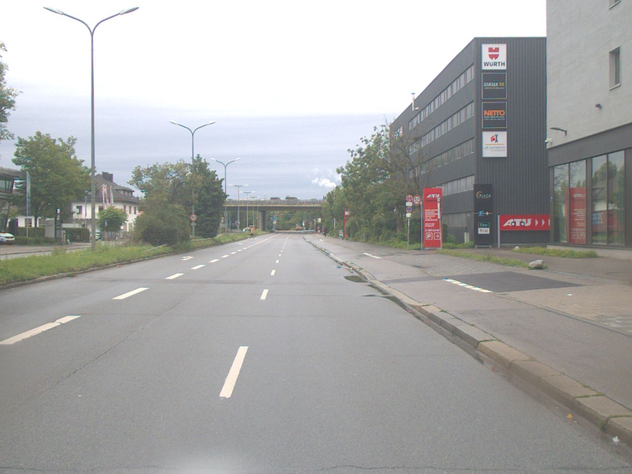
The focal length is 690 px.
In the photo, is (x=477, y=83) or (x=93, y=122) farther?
(x=477, y=83)

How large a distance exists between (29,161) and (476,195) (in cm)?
4852

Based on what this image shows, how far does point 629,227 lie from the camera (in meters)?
26.8

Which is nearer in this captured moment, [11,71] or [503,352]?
[503,352]

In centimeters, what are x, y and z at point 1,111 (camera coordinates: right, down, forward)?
(-711, -271, 1534)

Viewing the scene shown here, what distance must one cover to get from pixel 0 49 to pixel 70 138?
67.7 m

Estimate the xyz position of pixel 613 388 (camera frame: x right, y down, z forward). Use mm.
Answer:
(2693, 1304, 6268)

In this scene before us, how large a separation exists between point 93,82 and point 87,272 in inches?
386

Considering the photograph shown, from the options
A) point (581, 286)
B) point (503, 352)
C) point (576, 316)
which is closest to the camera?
point (503, 352)

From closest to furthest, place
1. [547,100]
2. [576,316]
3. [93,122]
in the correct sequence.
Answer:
[576,316]
[93,122]
[547,100]

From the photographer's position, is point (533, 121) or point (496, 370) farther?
point (533, 121)

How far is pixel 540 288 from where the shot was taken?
15.3 meters

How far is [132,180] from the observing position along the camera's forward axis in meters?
47.2

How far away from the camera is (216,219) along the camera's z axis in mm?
66243

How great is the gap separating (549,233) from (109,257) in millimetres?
26445

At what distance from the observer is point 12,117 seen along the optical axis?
1581cm

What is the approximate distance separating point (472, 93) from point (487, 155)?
402 centimetres

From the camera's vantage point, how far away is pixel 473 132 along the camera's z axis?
4254 cm

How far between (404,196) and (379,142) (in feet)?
18.7

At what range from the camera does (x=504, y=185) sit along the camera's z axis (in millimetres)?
42223

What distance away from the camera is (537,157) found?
4227 centimetres

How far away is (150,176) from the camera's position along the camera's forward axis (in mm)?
47974

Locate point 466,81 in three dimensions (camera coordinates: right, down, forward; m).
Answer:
(9.79, -9.61, 44.63)
